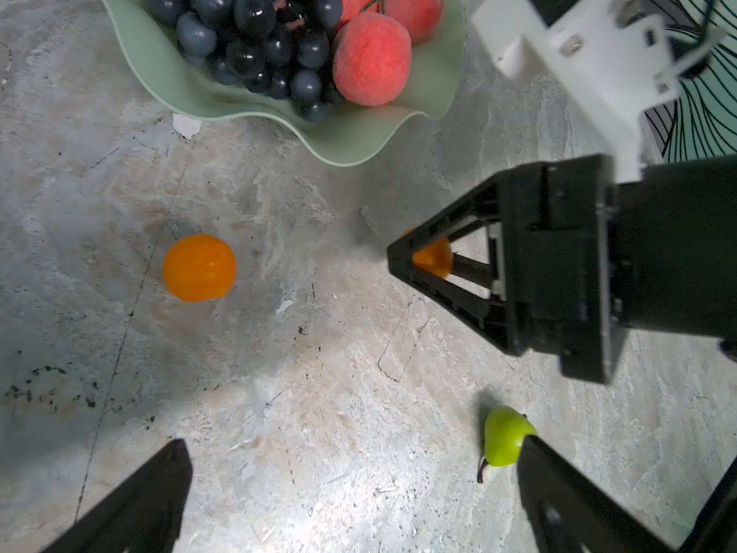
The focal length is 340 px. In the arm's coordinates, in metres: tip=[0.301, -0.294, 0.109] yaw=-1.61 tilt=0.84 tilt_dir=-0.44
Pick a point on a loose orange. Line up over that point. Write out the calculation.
Loose orange: pixel (199, 267)
Going straight down, the gripper lands at: (276, 412)
Error right in the image: about -0.045 m
Error up in the image: about 0.062 m
Image right, in the arm's axes = (cos(yaw), sin(yaw)) = (cos(-1.61), sin(-1.61)) = (-0.039, -0.999)
Image up, in the arm's axes = (-sin(yaw), cos(yaw)) = (0.999, -0.039)
Move = error right * image right + error up * image up = -0.045 * (-0.039, -0.999) + 0.062 * (0.999, -0.039) = (0.064, 0.043) m
New position = tip + move = (0.301, -0.294) + (0.064, 0.043) = (0.365, -0.251) m
Distance to move = sqrt(0.064^2 + 0.043^2) = 0.077 m
Lined up to begin with (within 0.02 m)? 0.077 >= 0.02, so no
